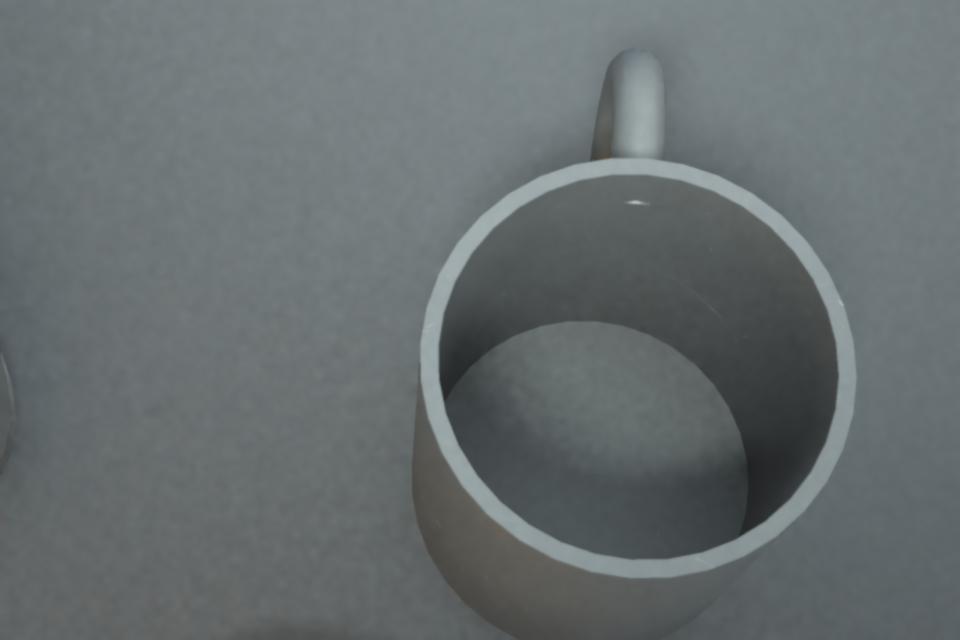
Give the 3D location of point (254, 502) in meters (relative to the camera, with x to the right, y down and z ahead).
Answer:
(-0.047, 0.038, 0.400)

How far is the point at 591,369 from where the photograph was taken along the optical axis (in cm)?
40.8

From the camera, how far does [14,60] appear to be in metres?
0.428

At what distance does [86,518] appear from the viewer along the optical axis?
39.7 centimetres

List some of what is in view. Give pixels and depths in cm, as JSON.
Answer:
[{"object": "mug", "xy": [623, 387], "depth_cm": 40.7}]

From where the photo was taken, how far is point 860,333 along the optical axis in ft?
1.372

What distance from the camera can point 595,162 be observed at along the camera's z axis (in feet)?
1.091

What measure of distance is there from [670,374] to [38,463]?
0.443 ft

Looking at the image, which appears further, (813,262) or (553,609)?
(553,609)

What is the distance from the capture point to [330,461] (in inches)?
15.87

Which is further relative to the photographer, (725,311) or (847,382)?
(725,311)

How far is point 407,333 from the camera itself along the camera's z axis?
413mm

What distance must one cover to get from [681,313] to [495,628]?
0.248 feet

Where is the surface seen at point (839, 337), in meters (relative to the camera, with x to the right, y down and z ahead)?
(0.061, 0.003, 0.325)

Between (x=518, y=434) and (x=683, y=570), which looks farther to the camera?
(x=518, y=434)

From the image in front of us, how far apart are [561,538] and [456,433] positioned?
3.1 cm

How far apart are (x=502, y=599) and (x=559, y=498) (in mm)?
40

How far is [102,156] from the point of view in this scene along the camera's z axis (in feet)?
1.384
